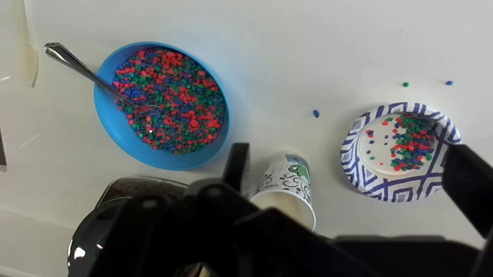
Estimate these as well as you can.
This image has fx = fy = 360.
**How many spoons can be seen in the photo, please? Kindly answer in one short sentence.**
There is one spoon in the photo.

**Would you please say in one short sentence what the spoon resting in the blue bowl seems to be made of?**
The spoon seems to be made of metal.

**How far is the metal spoon seen at (76,63) from where the picture was taken in mm? Use a full sentence.**
The distance between the lens and the metal spoon seen at (76,63) is 422 mm.

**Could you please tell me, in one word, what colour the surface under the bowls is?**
White

**Looking at the picture, what's the actual width of the bowl seen at (113,117) in mm? Use a full sentence.**
To fit around the bowl seen at (113,117), the fingers should spread 178 mm.

